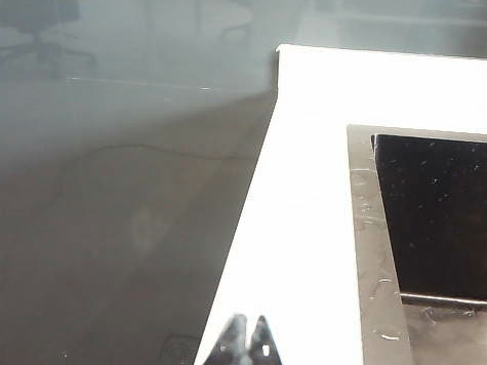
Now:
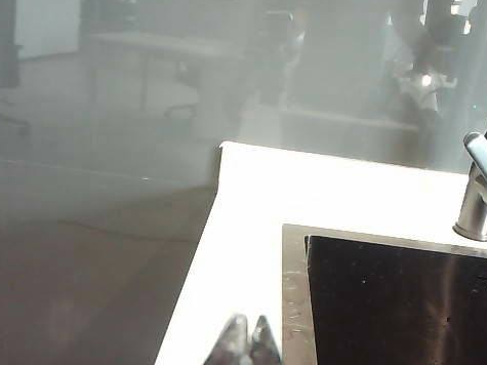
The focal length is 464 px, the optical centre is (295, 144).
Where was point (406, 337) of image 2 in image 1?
[481, 235]
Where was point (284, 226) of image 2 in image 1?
[349, 126]
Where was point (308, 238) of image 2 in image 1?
[374, 137]
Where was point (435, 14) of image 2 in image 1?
out of view
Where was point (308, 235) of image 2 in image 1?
[374, 134]
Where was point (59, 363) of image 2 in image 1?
[145, 266]
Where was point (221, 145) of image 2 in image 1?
[278, 48]
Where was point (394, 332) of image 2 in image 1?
[468, 230]
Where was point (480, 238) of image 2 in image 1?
out of view
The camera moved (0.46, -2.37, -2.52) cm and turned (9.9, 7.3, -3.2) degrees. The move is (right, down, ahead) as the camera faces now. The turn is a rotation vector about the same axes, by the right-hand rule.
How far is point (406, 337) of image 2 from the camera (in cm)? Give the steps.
Match in image 1: (481, 235)
Lens distortion: small
With the camera's turn undone = (481, 235) rotated by (-9.9, -7.3, 3.2) degrees = (415, 325)
Parallax in y = 325 - 337 = -12 px
Pixels from centre = 325 - 144 = 181 px
Depth = (focal length * move down - pixels from centre * move ahead) / parallax = (464 * (-2.37) - 181 * (-2.52)) / (-12) = (-1099.68 - (-456.12)) / (-12) = -643.56 / (-12) = 53.6 cm
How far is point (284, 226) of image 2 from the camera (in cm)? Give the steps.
Match in image 1: (349, 126)
Lens distortion: small
With the camera's turn undone = (349, 126) rotated by (-9.9, -7.3, 3.2) degrees = (288, 208)
Parallax in y = 208 - 226 = -18 px
Pixels from centre = 208 - 144 = 64 px
Depth = (focal length * move down - pixels from centre * move ahead) / parallax = (464 * (-2.37) - 64 * (-2.52)) / (-18) = (-1099.68 - (-161.28)) / (-18) = -938.4 / (-18) = 52.1 cm
